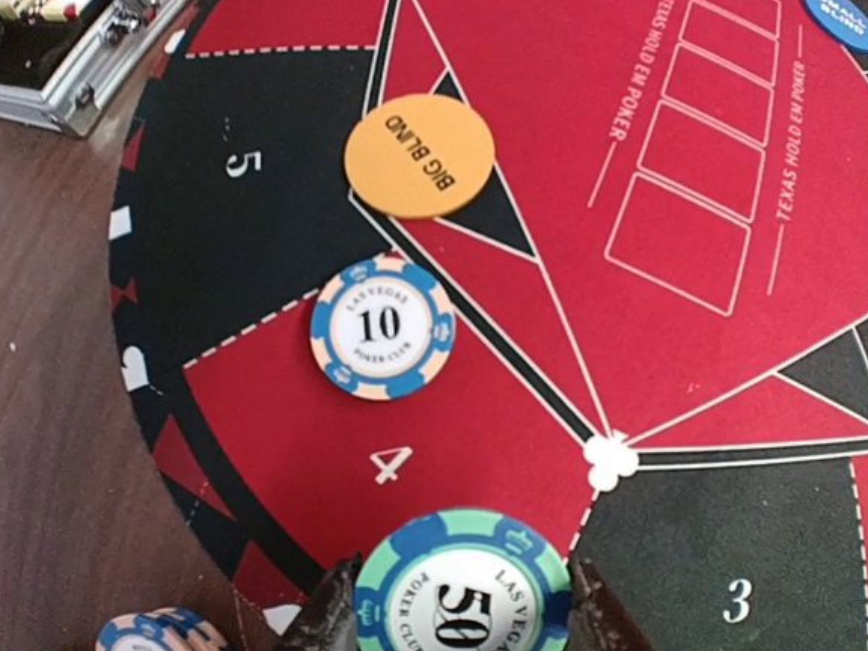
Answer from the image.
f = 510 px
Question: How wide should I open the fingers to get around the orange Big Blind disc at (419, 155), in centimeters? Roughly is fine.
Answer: 5 centimeters

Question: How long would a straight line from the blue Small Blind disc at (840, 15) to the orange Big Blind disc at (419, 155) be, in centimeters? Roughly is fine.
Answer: 24 centimeters

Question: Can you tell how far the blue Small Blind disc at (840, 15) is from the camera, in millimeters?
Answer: 183 millimeters

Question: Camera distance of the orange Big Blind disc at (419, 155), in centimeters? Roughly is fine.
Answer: 16 centimeters

